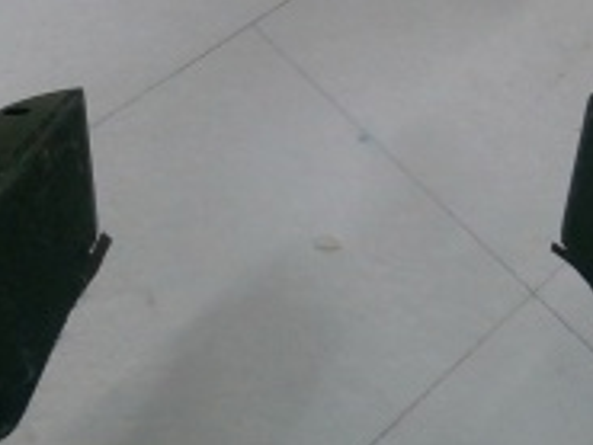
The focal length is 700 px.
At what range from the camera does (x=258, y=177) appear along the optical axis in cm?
15.3

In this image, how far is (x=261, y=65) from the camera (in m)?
0.166

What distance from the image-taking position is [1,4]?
6.77 inches

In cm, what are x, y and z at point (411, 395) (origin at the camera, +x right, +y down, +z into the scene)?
(2.2, 3.3, 13.3)

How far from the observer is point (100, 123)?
15.8 cm

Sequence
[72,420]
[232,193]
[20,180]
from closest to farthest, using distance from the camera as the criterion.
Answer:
[20,180], [72,420], [232,193]

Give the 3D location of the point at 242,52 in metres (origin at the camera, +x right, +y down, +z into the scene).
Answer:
(-0.013, -0.041, 0.167)

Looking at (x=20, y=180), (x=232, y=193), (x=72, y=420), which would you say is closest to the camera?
(x=20, y=180)

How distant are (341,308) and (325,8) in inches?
3.12

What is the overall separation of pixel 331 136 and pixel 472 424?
0.223ft

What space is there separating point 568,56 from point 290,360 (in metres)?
0.102

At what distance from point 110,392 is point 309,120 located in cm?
7.3

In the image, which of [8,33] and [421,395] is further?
[8,33]

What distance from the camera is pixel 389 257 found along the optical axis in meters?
0.145

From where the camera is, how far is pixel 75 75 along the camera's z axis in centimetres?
16.3

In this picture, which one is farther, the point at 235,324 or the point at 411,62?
the point at 411,62

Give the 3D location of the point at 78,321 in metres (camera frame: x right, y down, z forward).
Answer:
(-0.043, 0.020, 0.138)

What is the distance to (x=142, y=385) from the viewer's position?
133 mm

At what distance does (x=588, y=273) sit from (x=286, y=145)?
0.074m

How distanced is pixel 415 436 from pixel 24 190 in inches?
3.32

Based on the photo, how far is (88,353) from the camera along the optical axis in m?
0.135

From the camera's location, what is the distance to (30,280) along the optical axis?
0.086 meters

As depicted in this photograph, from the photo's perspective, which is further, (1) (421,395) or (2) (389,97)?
(2) (389,97)
